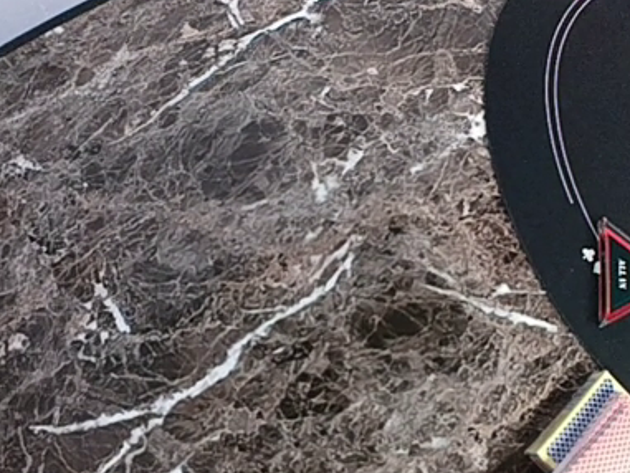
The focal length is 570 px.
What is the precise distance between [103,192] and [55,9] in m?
0.201

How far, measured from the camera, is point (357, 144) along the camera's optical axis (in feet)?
1.199

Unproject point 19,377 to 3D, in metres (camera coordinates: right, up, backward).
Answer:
(-0.191, -0.087, -0.323)

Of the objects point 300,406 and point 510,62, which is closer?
point 300,406

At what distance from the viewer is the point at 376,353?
12.57 inches

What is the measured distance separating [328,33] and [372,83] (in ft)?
0.181

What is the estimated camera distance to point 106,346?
328mm

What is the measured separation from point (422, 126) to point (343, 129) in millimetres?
53

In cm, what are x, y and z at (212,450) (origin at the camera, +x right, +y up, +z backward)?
(-6.0, -12.1, -30.4)

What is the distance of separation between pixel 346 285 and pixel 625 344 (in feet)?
0.587

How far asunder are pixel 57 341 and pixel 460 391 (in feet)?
0.818

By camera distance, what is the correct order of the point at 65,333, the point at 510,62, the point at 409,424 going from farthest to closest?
the point at 510,62 > the point at 65,333 > the point at 409,424

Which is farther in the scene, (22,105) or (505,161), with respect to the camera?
(22,105)

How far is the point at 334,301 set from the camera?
331 millimetres

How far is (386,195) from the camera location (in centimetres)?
35.2

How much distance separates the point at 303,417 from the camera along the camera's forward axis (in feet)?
1.013

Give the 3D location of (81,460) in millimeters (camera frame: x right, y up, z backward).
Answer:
(-142, -132, -304)

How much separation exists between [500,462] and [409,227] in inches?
5.93

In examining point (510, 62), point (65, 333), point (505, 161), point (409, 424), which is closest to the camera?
point (409, 424)

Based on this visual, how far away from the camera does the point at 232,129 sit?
0.373 meters

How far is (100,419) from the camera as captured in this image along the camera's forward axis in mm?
313

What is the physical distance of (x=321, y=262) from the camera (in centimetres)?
34.0

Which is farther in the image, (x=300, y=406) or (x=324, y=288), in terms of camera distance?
(x=324, y=288)
